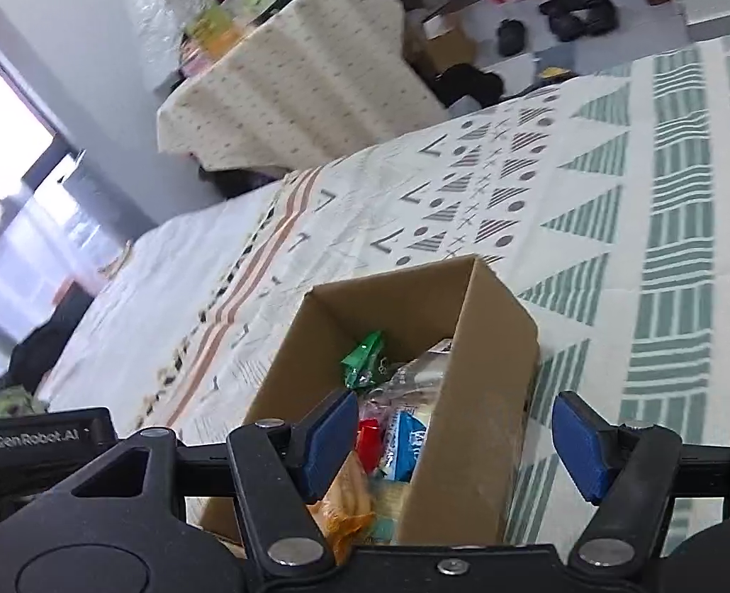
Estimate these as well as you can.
The range from the camera to the point at (x=38, y=323) is 2456 millimeters.
The range from the camera to the point at (x=337, y=520) is 248 millimeters.
Relative to the camera, the point at (x=720, y=11) sits at a depth of 1062 millimeters.
From the lens, the point at (x=644, y=438) is about 82 millimeters away.
The distance of the point at (x=529, y=10) from the point at (x=337, y=520) is about 2278 millimeters.
The z-distance from the camera to the point at (x=529, y=10) is 1953 millimeters.
In this photo, of the point at (x=246, y=453) and the point at (x=208, y=231), the more distant one is the point at (x=208, y=231).
